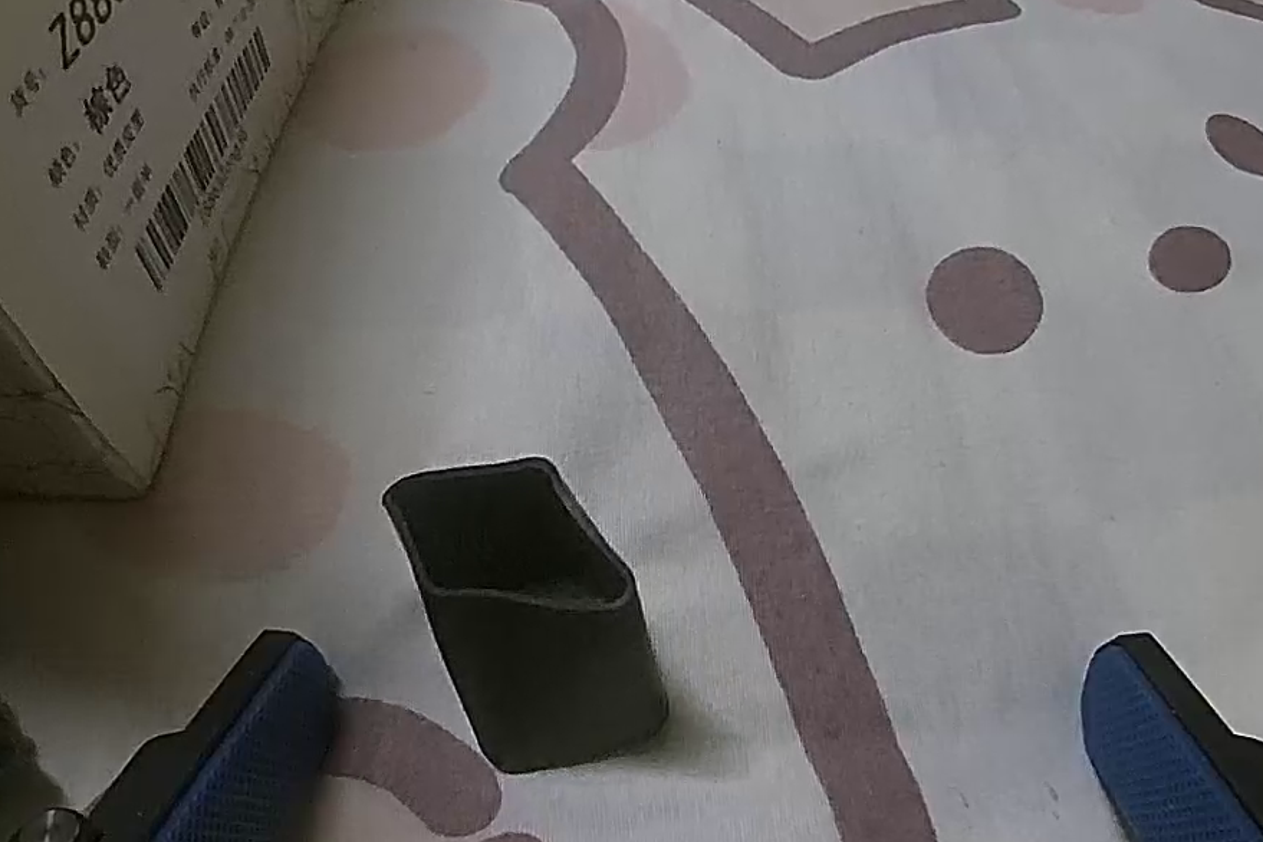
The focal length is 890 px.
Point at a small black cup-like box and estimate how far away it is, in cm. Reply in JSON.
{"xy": [532, 604], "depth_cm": 8.4}
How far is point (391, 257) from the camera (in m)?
0.140
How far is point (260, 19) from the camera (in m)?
0.146
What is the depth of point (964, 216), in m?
0.147
